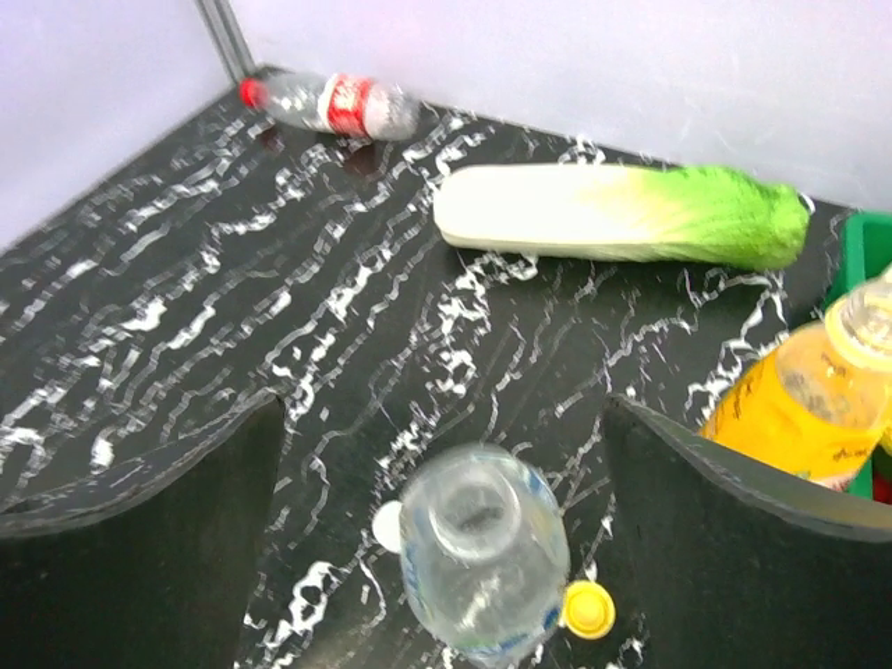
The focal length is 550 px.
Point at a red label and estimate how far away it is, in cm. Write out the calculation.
Position in the image: (351, 91)
Edges: (346, 134), (352, 76)
Size in pixels = sqrt((352 - 346)^2 + (134 - 76)^2) = 58 px
Physical size: about 6.3 cm
Distance = focal length * physical size / size in pixels = 550 * 6.3 / 58 = 59.7 cm
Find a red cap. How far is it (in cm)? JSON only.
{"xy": [252, 89], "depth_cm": 66.9}
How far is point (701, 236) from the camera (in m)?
0.434
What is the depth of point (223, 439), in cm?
10.9
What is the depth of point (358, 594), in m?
0.349
